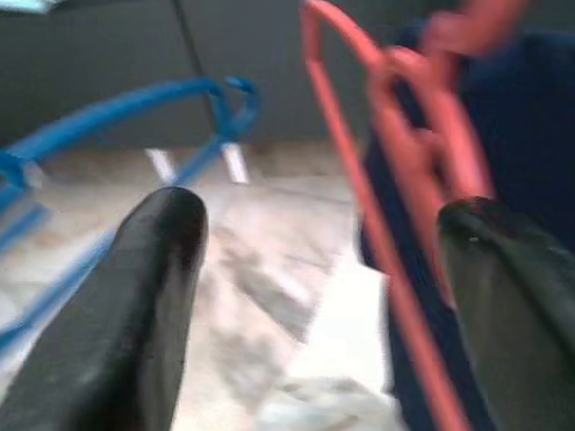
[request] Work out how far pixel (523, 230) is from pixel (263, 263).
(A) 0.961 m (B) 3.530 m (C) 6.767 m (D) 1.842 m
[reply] A
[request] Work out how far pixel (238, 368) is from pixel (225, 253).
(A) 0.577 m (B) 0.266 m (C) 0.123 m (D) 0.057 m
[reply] B
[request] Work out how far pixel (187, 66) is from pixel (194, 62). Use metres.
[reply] 0.017 m
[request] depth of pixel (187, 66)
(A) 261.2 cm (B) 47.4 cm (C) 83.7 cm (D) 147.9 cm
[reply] C
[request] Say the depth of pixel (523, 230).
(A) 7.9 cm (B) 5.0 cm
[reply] A
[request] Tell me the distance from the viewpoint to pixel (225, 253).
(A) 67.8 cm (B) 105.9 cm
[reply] B
